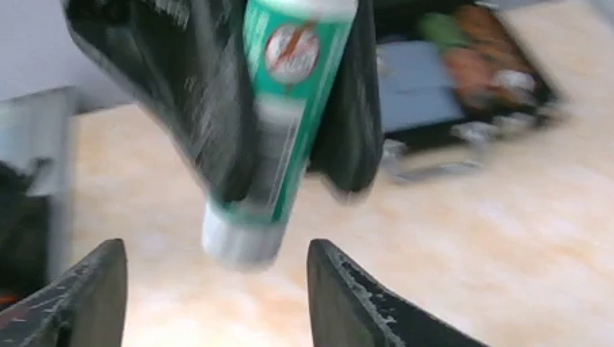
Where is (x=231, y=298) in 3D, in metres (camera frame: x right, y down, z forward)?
(-0.075, 0.122, 0.565)

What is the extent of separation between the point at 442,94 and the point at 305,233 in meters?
0.230

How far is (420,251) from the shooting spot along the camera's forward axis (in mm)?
585

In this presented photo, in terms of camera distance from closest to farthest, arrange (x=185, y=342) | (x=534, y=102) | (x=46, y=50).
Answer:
(x=185, y=342)
(x=534, y=102)
(x=46, y=50)

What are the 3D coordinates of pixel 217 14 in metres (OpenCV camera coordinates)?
(-0.016, -0.029, 0.105)

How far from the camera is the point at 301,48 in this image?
0.103 m

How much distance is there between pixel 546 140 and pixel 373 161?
1.979 ft

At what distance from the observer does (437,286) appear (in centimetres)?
55.8

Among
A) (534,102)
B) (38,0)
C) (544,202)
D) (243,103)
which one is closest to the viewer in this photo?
(243,103)

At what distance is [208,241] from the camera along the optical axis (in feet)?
0.433

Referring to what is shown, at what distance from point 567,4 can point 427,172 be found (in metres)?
0.362

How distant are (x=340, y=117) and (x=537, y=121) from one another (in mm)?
596

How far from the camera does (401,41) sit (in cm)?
75.6

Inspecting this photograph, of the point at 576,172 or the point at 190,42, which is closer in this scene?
the point at 190,42

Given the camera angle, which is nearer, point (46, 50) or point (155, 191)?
point (155, 191)

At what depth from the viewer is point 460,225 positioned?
0.602 m

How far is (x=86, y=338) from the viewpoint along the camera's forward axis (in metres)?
0.094

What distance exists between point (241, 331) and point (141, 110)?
0.357m

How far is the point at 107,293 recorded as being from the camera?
11.2cm

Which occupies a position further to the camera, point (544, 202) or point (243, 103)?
point (544, 202)

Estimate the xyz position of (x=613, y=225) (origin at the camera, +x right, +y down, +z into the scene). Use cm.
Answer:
(28.6, 4.9, 59.0)

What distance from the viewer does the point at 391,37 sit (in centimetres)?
76.6

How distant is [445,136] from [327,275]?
1.794ft
